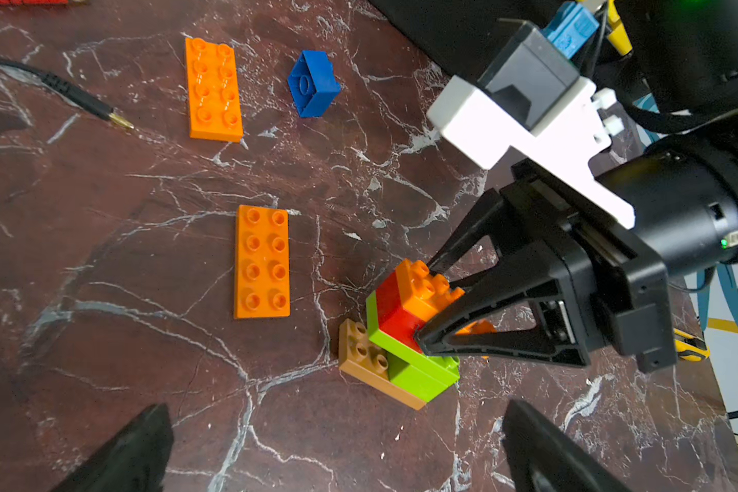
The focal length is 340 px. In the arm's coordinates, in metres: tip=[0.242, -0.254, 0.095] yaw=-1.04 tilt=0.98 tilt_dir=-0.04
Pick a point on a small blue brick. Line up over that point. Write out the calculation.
Small blue brick: pixel (315, 87)
Where the gripper would land: (220, 385)
Gap right in the image ≈ 0.034 m
Gap up in the image ≈ 0.154 m
Image right, in the arm's axes = (cos(yaw), sin(yaw)) = (cos(-1.04), sin(-1.04)) = (0.506, -0.862)
Image up, in the arm's axes = (-sin(yaw), cos(yaw)) = (0.862, 0.506)
Move = gap right · image right + gap up · image up = 0.034 · (0.506, -0.862) + 0.154 · (0.862, 0.506) = (0.150, 0.049) m
Target = tip + move = (0.242, -0.254) + (0.150, 0.049) = (0.392, -0.205) m
Distance to move = √(0.150² + 0.049²) = 0.158 m
Already lined up (within 0.02 m)? 0.158 ≥ 0.02, so no
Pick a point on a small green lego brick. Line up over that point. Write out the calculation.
Small green lego brick: pixel (441, 369)
Where the gripper would land: (220, 385)
Gap right in the image ≈ 0.098 m
Gap up in the image ≈ 0.005 m
Image right, in the arm's axes = (cos(yaw), sin(yaw)) = (cos(-1.04), sin(-1.04)) = (0.506, -0.862)
Image up, in the arm's axes = (-sin(yaw), cos(yaw)) = (0.862, 0.506)
Move = gap right · image right + gap up · image up = 0.098 · (0.506, -0.862) + 0.005 · (0.862, 0.506) = (0.054, -0.082) m
Target = tip + move = (0.242, -0.254) + (0.054, -0.082) = (0.296, -0.336) m
Distance to move = √(0.054² + (-0.082)²) = 0.098 m
Already lined up (within 0.02 m)? 0.098 ≥ 0.02, so no
